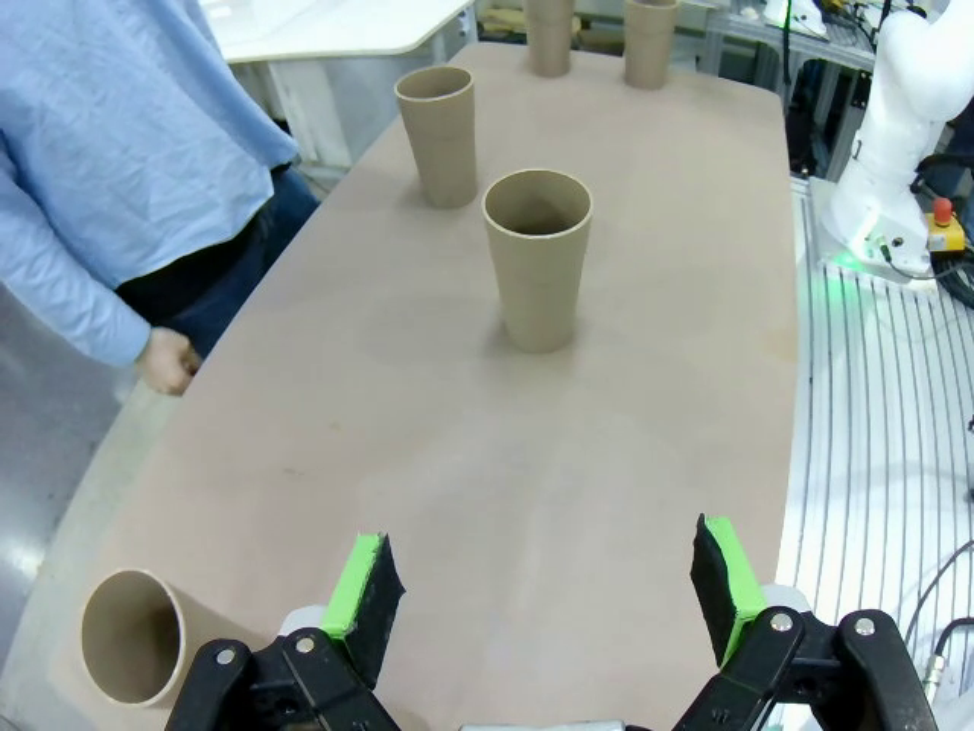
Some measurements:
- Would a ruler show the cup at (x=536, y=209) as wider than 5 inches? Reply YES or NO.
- NO
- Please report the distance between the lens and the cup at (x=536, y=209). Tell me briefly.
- The cup at (x=536, y=209) has a depth from the camera of 18.4 inches.
